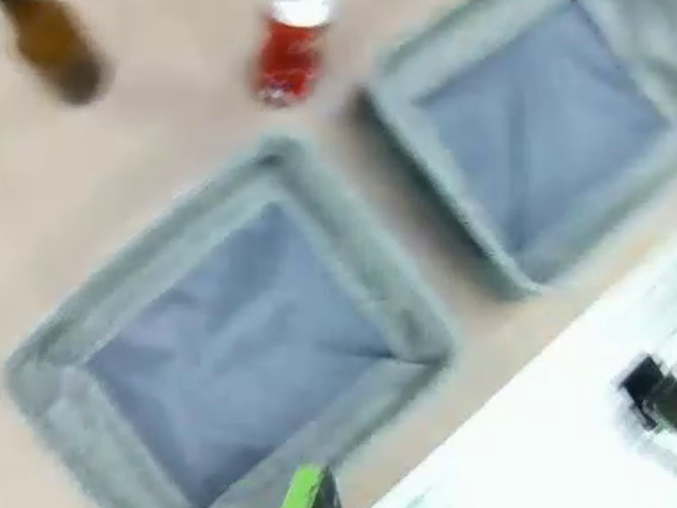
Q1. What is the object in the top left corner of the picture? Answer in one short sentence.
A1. It is a blurry brown object that looks like a bottle.

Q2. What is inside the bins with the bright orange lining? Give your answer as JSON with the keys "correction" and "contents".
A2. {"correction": "The lining of the bins is greyish blue, not bright orange.", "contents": "Nothing; the bins look empty."}

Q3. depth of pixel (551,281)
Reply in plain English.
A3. That's 45.0 cm.

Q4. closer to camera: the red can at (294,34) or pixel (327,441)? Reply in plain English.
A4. That's the red can at (294,34).

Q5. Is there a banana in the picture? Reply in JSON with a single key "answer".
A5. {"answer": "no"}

